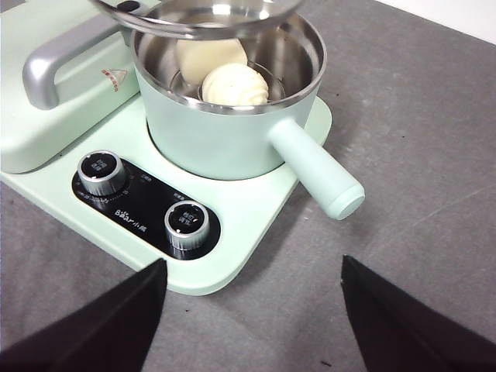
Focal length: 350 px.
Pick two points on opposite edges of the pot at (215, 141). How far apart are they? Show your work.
Actual size ≈ 13.8 cm
Opposite edges: (155, 143), (311, 108)
Size in pixels = √((311 - 155)² + (143 - 108)²) = 160 px
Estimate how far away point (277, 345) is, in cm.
28.6
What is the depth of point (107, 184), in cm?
27.4
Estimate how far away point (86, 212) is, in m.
0.275
